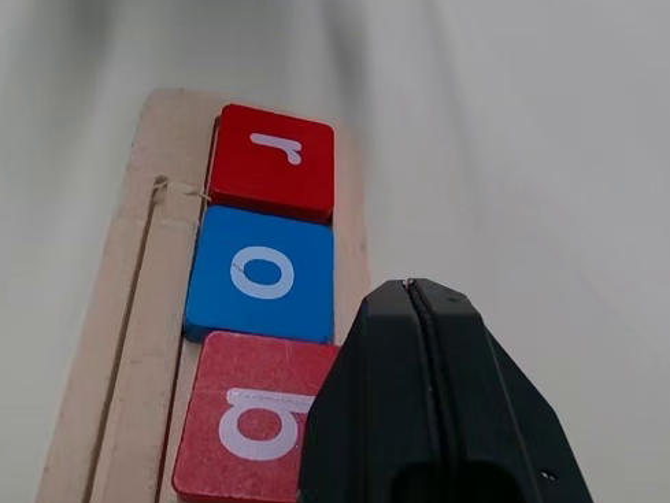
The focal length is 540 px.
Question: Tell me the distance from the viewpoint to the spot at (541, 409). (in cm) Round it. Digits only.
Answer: 7

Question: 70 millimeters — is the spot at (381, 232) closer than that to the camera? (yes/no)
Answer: No

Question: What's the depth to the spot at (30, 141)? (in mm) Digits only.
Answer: 136

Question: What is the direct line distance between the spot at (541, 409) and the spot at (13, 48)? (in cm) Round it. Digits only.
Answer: 16

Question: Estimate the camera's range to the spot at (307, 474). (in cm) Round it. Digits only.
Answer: 6

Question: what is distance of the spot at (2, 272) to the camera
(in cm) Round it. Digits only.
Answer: 12

